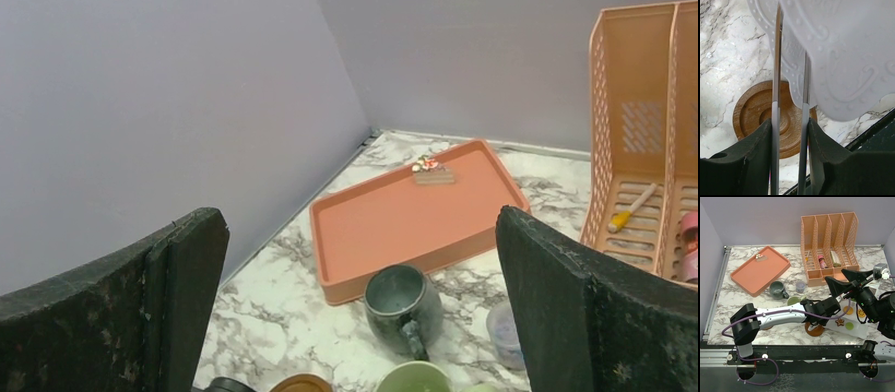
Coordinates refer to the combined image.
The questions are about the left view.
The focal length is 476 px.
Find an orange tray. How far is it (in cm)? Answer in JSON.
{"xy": [401, 219], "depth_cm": 79.5}
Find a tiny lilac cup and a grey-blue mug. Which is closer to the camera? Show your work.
Tiny lilac cup: at (505, 334), depth ≈ 53.2 cm
Grey-blue mug: at (401, 302), depth ≈ 59.0 cm
Compare the depths: 53.2 < 59.0
Closer to the camera: tiny lilac cup
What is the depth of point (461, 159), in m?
0.870
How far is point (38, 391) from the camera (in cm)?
6.8
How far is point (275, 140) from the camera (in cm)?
93.6
